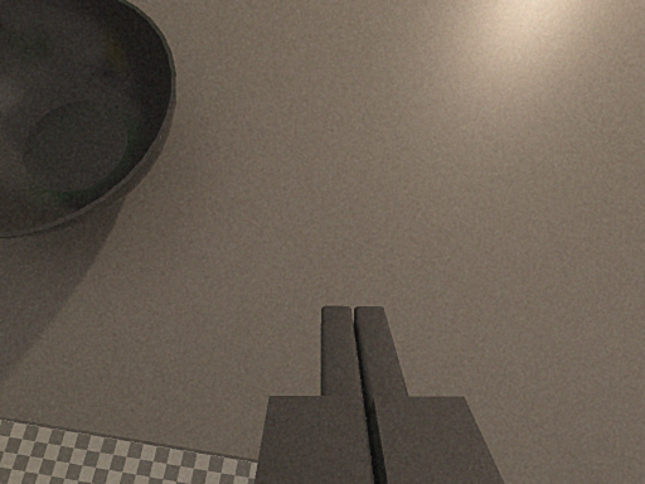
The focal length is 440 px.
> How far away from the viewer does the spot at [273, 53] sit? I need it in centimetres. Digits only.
36.6
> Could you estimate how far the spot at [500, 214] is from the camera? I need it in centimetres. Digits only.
31.3
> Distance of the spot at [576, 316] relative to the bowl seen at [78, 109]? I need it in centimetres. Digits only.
39.3
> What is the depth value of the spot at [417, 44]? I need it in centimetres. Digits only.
36.5
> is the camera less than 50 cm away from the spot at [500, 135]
yes
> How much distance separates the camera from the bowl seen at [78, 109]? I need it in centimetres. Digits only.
34.7
